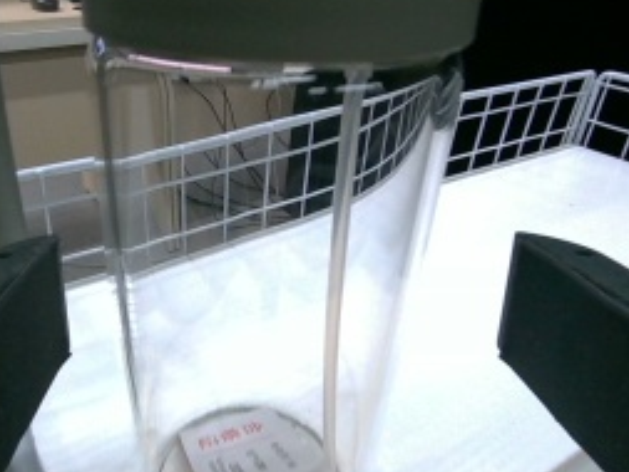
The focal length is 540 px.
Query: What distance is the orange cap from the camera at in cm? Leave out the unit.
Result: No orange cap visible.
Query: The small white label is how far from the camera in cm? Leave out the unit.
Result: 10.6
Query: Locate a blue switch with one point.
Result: Not in frame.
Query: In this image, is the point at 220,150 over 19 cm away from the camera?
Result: No.
